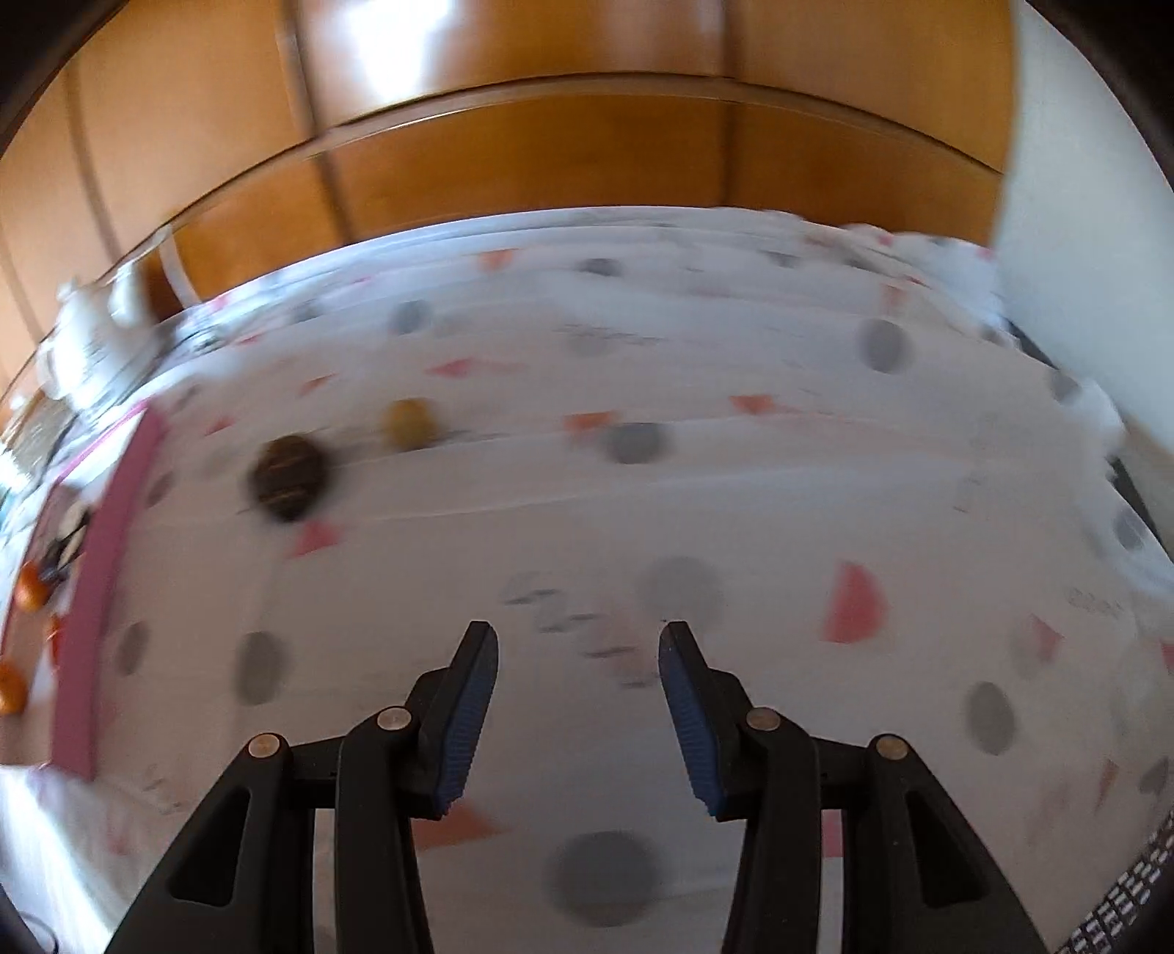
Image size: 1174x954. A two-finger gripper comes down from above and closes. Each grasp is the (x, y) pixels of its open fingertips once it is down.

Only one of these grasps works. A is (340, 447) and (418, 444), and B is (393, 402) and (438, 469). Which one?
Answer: B

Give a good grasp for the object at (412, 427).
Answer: [[375, 432], [458, 430]]

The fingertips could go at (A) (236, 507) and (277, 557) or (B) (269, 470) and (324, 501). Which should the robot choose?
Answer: B

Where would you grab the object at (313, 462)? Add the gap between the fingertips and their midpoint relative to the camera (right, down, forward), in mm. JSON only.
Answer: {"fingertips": [[240, 514], [354, 444]], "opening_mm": 71, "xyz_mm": [-140, -16, 191]}

